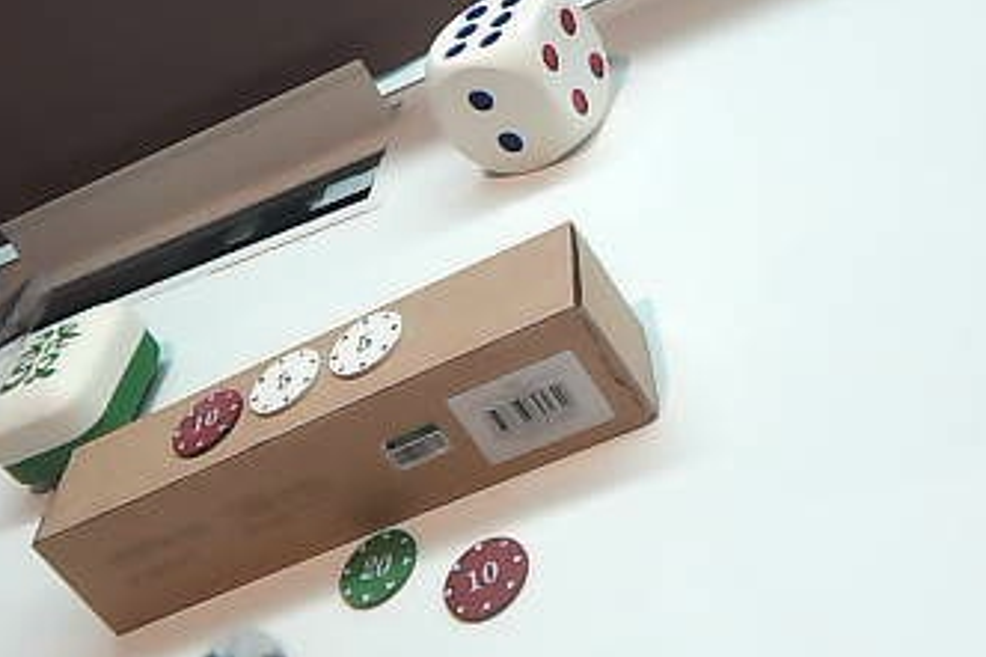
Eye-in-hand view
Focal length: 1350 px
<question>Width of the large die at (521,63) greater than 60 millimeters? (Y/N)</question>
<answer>Y</answer>
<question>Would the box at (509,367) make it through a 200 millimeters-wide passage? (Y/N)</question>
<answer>Y</answer>
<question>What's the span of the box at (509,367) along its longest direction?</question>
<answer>299 millimeters</answer>
